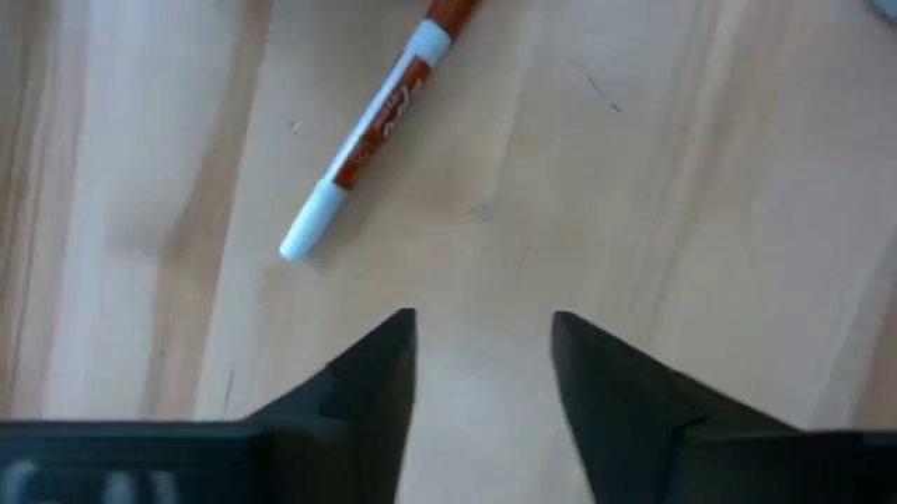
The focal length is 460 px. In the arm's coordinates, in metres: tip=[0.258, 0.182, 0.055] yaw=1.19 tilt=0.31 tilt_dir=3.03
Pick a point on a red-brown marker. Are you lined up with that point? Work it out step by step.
Red-brown marker: at (346, 165)
Going straight down, the gripper lands at: (493, 304)
Gap right in the picture: about -0.048 m
Gap up in the picture: about 0.048 m
Picture right, in the arm's axes = (cos(yaw), sin(yaw)) = (cos(1.19), sin(1.19)) = (0.372, 0.928)
Picture up, in the arm's axes = (-sin(yaw), cos(yaw)) = (-0.928, 0.372)
Move = gap right * picture right + gap up * picture up = -0.048 * (0.372, 0.928) + 0.048 * (-0.928, 0.372) = (-0.062, -0.027) m
Target = tip + move = (0.258, 0.182) + (-0.062, -0.027) = (0.196, 0.155) m
Distance to move = sqrt((-0.062)^2 + (-0.027)^2) = 0.068 m
Lined up (within 0.02 m)? 0.068 >= 0.02, so no
